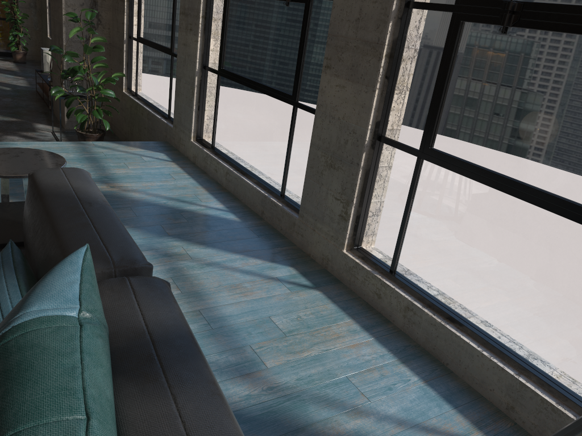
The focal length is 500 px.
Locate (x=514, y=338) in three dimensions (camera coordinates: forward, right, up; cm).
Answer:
(199, 88, -47)

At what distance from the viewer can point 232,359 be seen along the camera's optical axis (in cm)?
203

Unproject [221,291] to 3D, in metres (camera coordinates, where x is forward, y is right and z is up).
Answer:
(2.51, -0.35, -0.37)

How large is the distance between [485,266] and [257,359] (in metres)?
1.01

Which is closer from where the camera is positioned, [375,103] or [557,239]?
[557,239]

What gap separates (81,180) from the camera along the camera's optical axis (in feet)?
5.69

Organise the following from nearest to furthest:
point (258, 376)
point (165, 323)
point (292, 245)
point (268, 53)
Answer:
point (165, 323)
point (258, 376)
point (292, 245)
point (268, 53)

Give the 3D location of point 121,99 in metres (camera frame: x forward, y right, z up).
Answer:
(6.26, -2.11, 1.47)

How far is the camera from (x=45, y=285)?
0.90 m

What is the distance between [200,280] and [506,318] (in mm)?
1439

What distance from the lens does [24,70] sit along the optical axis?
1009 centimetres

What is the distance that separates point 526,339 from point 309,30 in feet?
6.66

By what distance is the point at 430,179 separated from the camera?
7.48 ft

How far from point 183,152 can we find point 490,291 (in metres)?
3.27

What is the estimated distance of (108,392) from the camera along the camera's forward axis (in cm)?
77

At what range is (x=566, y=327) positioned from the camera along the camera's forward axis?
1.81 m

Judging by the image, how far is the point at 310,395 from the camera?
75.1 inches

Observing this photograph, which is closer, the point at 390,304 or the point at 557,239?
the point at 557,239

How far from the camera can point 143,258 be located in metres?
1.31

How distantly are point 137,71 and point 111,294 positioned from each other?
17.2 feet

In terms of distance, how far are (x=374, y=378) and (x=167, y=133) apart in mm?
3610

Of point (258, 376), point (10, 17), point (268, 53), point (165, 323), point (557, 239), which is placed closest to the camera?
point (165, 323)

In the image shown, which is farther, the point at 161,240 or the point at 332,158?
the point at 161,240
